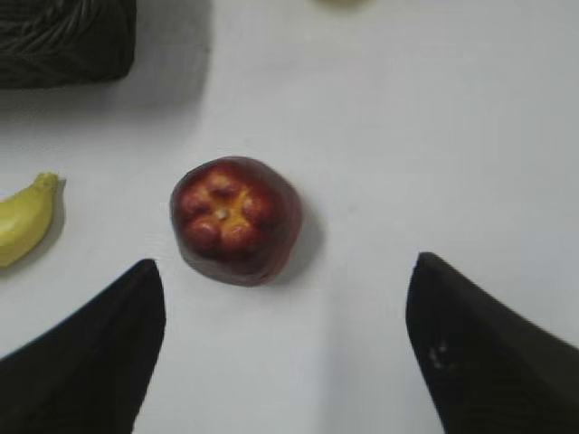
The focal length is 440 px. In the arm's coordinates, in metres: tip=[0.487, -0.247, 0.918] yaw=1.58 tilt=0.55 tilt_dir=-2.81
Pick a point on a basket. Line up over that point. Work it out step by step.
Basket: pixel (57, 42)
Going straight down, the gripper lands at: (328, 265)
Error right in the image ≈ -0.119 m
Error up in the image ≈ 0.108 m
Image right, in the arm's axes = (cos(yaw), sin(yaw)) = (cos(1.58), sin(1.58)) = (-0.009, 1.000)
Image up, in the arm's axes = (-sin(yaw), cos(yaw)) = (-1.000, -0.009)
Move = error right * image right + error up * image up = -0.119 * (-0.009, 1.000) + 0.108 * (-1.000, -0.009) = (-0.107, -0.120) m
Target = tip + move = (0.487, -0.247) + (-0.107, -0.120) = (0.380, -0.367) m
Length of the move = sqrt((-0.107)^2 + (-0.120)^2) = 0.161 m
Lined up before moving (within 0.02 m)? 0.161 >= 0.02, so no
